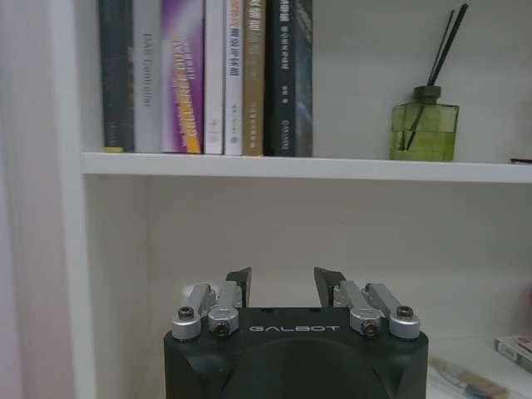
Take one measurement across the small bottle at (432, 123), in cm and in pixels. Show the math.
Physical span ≈ 9.7 cm
Edge pixels: (392, 122), (456, 124)
Span in pixels = √((456 − 392)² + (124 − 122)²) = 64 px
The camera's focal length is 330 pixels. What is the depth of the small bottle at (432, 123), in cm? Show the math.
Depth = focal length × physical span ÷ span in pixels = 330 × 9.7 ÷ 64 = 50.0 cm
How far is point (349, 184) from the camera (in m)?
0.551
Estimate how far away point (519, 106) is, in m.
0.572
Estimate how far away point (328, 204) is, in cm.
55.3
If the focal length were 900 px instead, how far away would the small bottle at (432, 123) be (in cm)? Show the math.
Depth = focal length × physical span ÷ span in pixels = 900 × 9.7 ÷ 64 = 136.4 cm
